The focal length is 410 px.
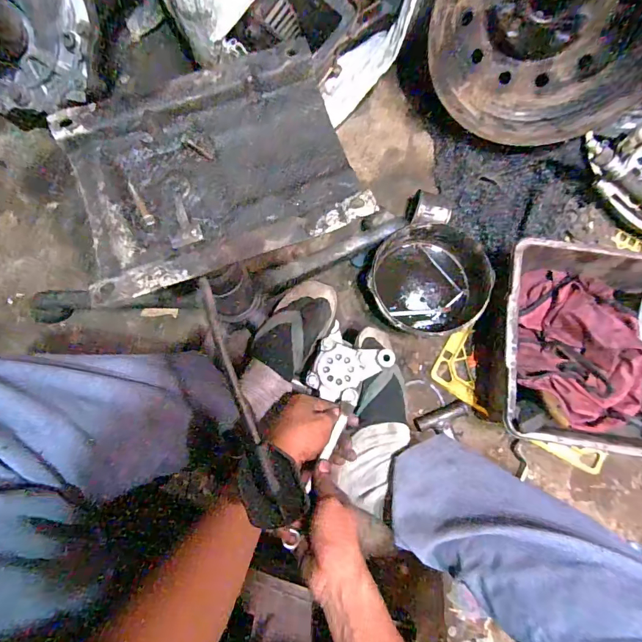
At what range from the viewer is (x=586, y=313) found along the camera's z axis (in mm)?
658

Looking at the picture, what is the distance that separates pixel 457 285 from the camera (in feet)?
2.414

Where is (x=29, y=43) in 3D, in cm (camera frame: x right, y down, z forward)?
(-43.6, -41.4, 60.3)

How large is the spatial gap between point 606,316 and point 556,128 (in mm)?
313

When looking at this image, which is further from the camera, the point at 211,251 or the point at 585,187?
the point at 585,187

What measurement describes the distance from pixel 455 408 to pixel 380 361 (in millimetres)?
241

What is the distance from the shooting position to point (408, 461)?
51.2 cm

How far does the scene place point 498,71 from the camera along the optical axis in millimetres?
744

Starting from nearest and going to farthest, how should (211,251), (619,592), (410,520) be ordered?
(211,251) → (619,592) → (410,520)

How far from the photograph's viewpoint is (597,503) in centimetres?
70.8

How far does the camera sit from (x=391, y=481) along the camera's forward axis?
498 millimetres

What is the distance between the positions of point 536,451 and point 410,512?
362mm

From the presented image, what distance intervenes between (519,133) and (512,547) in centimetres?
63.9

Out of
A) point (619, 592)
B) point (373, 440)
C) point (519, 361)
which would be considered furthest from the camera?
point (519, 361)

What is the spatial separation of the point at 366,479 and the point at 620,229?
0.668 metres

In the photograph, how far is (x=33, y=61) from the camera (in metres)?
0.620

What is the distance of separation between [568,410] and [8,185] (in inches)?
42.22

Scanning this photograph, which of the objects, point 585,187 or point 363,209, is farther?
point 585,187

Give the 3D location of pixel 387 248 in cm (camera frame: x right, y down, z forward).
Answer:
(11.3, -12.2, 69.8)

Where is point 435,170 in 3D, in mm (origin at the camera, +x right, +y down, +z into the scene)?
(217, -286, 786)

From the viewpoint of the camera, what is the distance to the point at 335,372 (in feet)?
1.761

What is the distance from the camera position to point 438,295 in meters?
0.738
